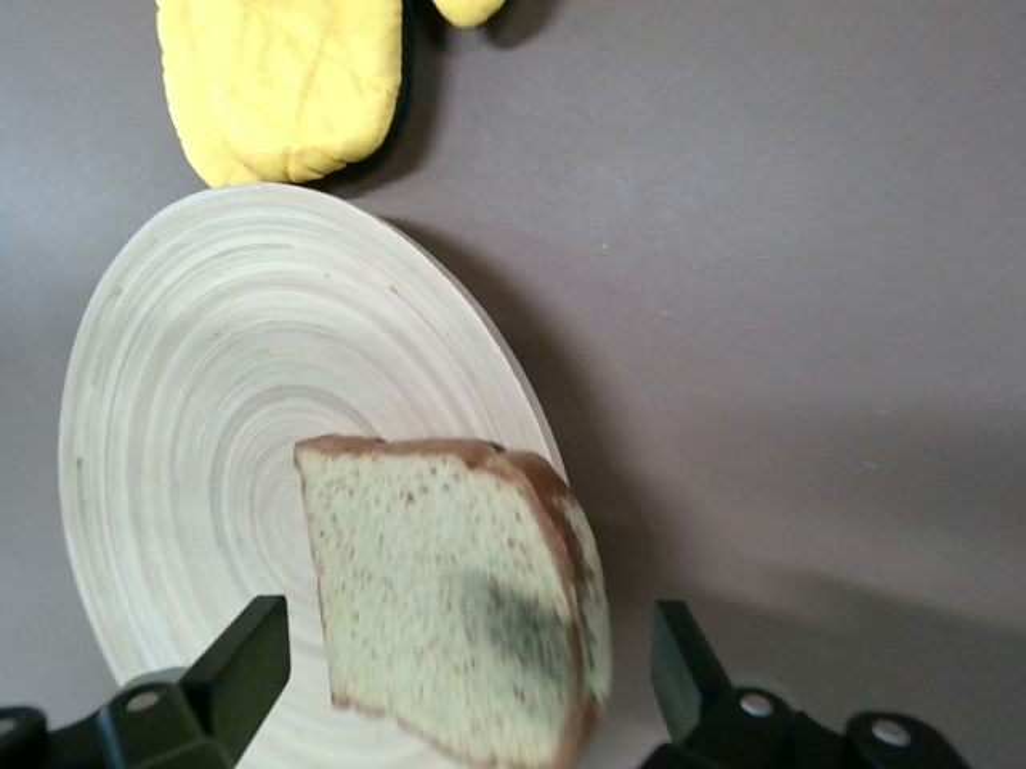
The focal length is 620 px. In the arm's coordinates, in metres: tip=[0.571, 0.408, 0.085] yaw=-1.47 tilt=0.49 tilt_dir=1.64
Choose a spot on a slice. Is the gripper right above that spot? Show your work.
Slice: pixel (457, 595)
Spot straight below the gripper: (516, 580)
Gap right in the picture ~ -0.025 m
Gap up in the picture ~ -0.012 m
Picture right, in the arm's axes = (cos(yaw), sin(yaw)) = (cos(-1.47), sin(-1.47)) = (0.101, -0.995)
Picture up, in the arm's axes = (-sin(yaw), cos(yaw)) = (0.995, 0.101)
Move = gap right * picture right + gap up * picture up = -0.025 * (0.101, -0.995) + (-0.012) * (0.995, 0.101) = (-0.014, 0.024) m
Target = tip + move = (0.571, 0.408) + (-0.014, 0.024) = (0.557, 0.432) m
Distance to move = sqrt((-0.014)**2 + 0.024**2) = 0.028 m
Lined up (within 0.02 m)? 0.028 >= 0.02, so no
